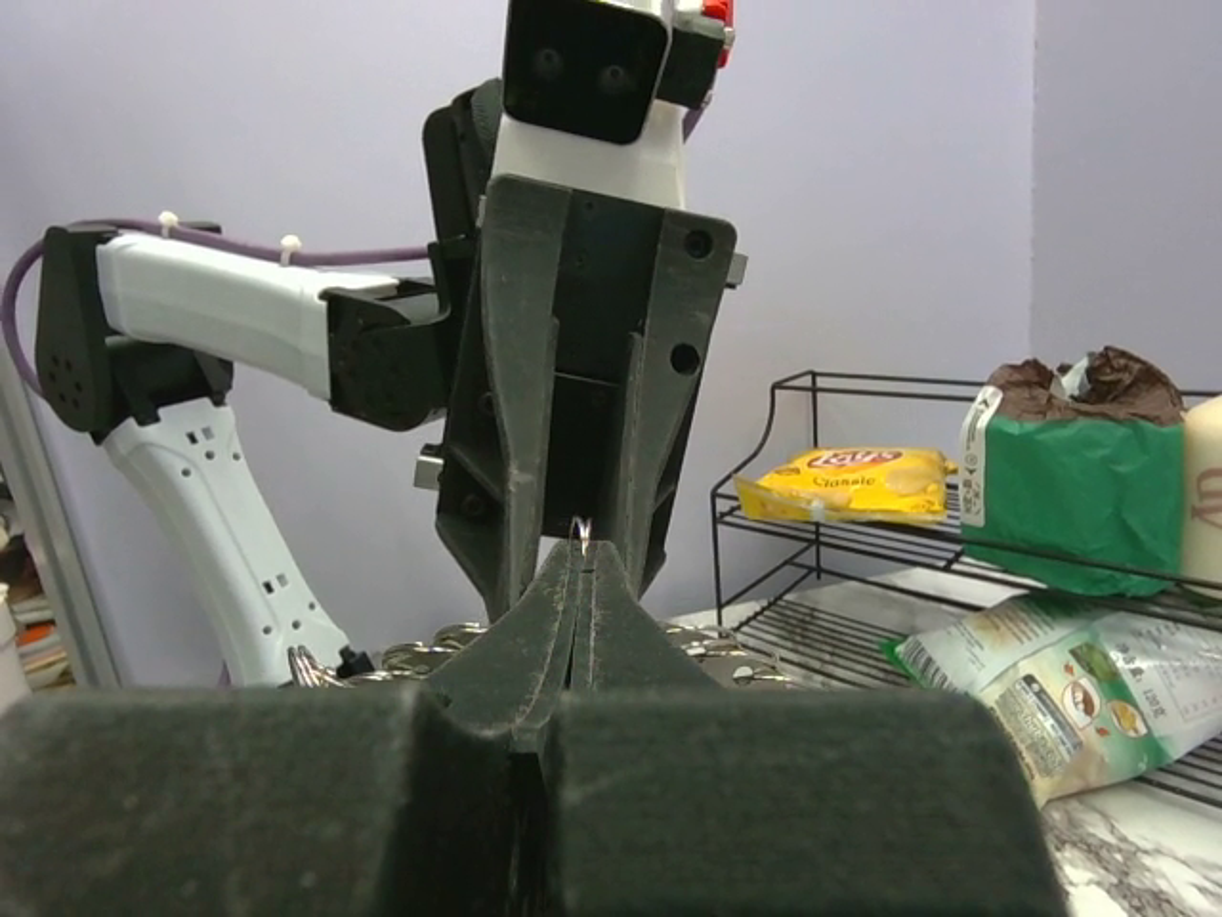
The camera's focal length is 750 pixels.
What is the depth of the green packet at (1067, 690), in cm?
49.4
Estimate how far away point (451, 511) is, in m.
0.219
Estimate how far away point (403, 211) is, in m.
0.691
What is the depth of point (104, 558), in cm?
71.5
